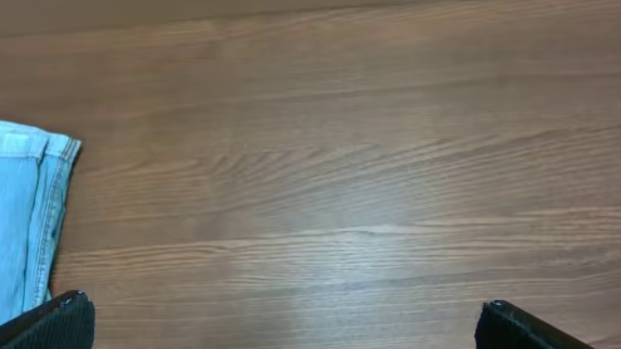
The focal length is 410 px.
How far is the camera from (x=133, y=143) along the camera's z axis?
23.28 inches

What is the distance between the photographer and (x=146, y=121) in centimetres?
60.4

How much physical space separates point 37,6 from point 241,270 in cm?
51.3

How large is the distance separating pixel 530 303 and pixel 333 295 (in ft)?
0.83

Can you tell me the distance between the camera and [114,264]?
531mm

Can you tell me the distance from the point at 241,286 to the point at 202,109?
10.64 inches

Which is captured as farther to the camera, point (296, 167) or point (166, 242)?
point (296, 167)

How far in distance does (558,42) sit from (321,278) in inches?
21.49

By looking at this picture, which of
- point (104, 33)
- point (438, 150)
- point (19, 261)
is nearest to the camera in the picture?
point (19, 261)

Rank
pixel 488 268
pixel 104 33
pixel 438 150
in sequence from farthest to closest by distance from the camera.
pixel 104 33
pixel 438 150
pixel 488 268

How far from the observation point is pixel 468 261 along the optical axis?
1.808ft

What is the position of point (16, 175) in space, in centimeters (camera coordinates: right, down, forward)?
(-38.1, 0.1, 50.5)

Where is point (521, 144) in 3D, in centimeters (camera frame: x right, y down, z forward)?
(30.9, -4.3, 61.3)

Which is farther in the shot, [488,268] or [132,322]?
[488,268]

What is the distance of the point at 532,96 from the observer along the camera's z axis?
64.3cm

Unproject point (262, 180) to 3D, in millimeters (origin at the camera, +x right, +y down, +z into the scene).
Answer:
(-69, 8, 579)

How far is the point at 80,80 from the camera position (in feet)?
2.05

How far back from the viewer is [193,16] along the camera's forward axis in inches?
26.23

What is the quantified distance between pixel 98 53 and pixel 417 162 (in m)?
0.53

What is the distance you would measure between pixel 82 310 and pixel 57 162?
539 mm

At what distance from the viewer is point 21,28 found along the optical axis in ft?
2.09

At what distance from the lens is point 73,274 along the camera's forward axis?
0.52 meters
